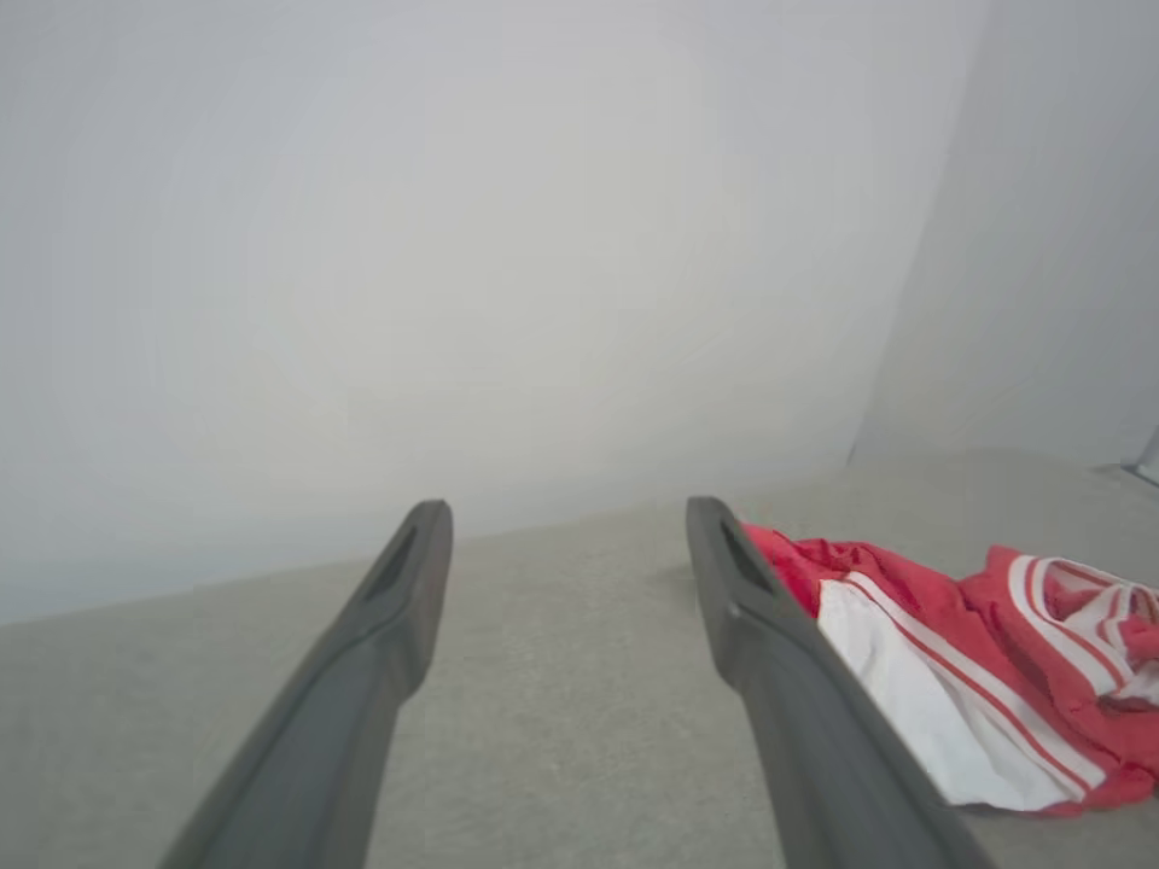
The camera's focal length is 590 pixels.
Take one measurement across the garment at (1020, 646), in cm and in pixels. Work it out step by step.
Real size ≈ 12.2 cm
Endpoints: (1007, 808), (1028, 555)
Size in the image = √((1028 − 1007)² + (808 − 555)²) = 254 px
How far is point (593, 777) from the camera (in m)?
0.25
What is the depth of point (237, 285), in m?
0.41
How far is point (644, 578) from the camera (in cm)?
36.4
